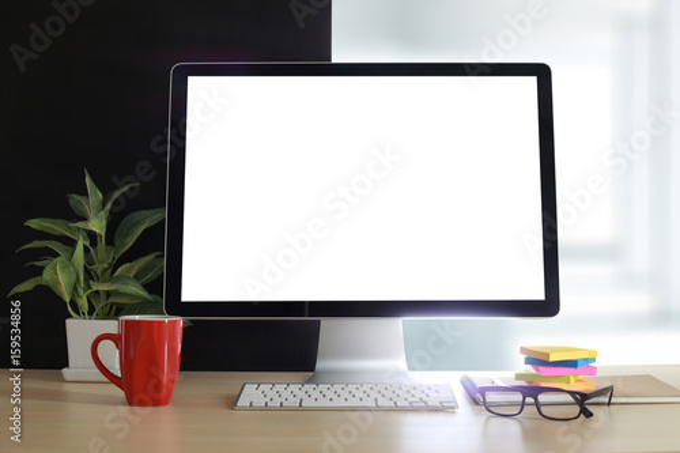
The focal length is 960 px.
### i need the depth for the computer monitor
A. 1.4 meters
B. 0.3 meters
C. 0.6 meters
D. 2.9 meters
A. 1.4 meters

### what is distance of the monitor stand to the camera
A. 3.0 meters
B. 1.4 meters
B. 1.4 meters

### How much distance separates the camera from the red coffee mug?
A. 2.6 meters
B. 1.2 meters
B. 1.2 meters

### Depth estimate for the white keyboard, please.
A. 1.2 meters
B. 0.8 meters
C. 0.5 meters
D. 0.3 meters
A. 1.2 meters

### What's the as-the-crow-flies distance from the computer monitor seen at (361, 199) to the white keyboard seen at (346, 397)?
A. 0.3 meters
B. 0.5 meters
A. 0.3 meters

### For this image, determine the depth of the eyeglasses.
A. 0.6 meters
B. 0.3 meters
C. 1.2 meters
C. 1.2 meters

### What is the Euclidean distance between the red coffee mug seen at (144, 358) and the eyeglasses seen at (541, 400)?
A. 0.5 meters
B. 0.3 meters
A. 0.5 meters

